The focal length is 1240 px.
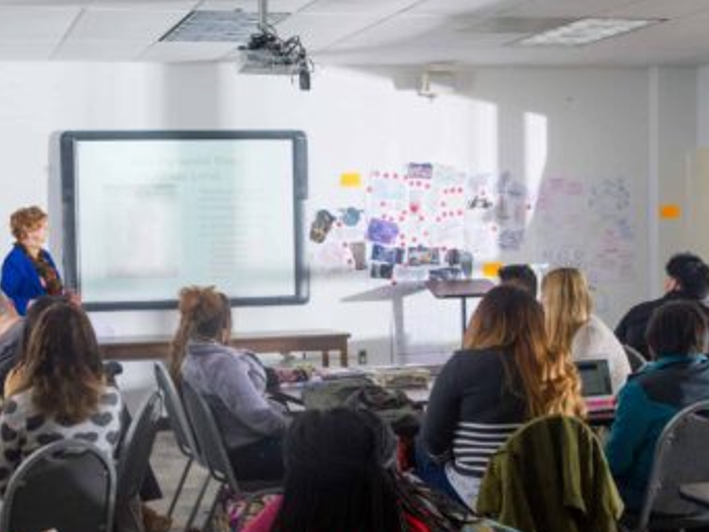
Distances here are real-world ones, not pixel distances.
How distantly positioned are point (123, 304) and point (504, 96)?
3082 mm

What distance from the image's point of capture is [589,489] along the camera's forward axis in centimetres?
325

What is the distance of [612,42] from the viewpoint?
8.17m

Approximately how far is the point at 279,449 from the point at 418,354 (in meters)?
4.29

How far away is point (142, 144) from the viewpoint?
8143mm

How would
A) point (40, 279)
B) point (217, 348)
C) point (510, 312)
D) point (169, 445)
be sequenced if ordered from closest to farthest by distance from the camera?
point (510, 312), point (217, 348), point (40, 279), point (169, 445)

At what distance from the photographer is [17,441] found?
354cm

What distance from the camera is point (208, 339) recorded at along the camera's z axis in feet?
15.3

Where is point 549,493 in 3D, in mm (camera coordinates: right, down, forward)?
(493, 579, 3217)

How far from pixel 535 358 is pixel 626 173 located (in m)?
5.74

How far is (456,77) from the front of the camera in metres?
8.82

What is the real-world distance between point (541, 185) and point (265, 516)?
7.18 metres

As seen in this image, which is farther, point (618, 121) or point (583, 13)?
point (618, 121)

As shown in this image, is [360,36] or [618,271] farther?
[618,271]

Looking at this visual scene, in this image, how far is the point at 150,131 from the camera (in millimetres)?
8158

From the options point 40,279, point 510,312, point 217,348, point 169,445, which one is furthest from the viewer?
point 169,445

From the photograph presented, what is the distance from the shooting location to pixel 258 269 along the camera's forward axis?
27.7 feet

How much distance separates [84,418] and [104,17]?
11.5ft

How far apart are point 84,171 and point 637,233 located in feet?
13.3

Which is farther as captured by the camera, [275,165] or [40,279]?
[275,165]

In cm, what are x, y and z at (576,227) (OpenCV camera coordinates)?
(159, -28, 919)

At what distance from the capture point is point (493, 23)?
7.33 metres

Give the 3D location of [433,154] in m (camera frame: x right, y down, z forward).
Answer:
(0.54, -0.78, 8.79)
